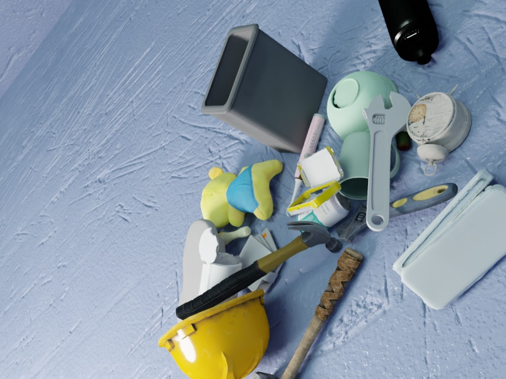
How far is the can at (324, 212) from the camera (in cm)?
107.6
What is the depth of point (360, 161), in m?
0.99
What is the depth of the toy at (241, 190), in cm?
126.0
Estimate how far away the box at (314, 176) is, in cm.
105.9
